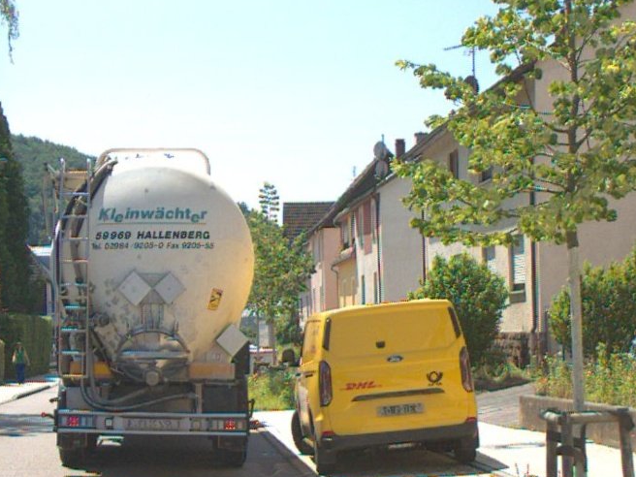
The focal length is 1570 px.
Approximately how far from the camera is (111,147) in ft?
62.5

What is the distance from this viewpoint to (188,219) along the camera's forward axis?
18415 mm

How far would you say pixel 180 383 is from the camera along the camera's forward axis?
21.1m

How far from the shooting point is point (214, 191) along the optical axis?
18.7 metres

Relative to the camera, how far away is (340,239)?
256 feet

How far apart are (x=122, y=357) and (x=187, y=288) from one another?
112 cm

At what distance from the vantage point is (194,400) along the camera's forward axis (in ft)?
61.3

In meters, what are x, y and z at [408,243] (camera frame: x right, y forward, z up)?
(3.53, 62.28, -0.21)

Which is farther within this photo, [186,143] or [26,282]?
[26,282]

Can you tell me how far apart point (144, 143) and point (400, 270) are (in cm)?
4339

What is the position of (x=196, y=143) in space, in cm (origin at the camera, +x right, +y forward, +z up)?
(-148, 1913, 109)

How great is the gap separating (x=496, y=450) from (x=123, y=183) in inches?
236

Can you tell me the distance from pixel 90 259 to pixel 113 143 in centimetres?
150

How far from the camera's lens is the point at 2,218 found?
72.3 meters

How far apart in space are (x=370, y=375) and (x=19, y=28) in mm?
23980

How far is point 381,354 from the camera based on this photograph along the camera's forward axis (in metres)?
18.6

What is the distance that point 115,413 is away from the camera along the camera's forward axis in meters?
18.1

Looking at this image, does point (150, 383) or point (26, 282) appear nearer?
point (150, 383)

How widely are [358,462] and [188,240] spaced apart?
3845 mm

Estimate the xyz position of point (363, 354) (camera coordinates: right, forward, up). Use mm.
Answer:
(527, 18564, -1308)
